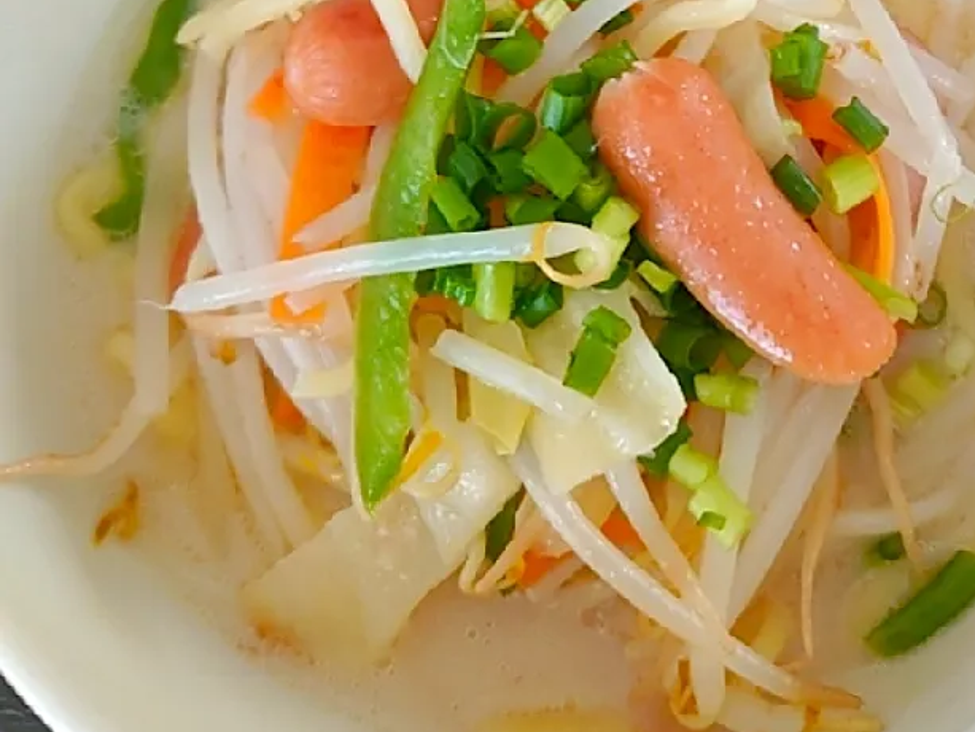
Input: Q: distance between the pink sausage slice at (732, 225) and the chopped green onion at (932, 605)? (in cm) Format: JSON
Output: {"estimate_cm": 6.6}
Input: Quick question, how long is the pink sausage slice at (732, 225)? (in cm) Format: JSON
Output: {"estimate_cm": 5.5}
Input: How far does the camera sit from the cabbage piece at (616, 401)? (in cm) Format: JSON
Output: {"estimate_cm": 35.3}
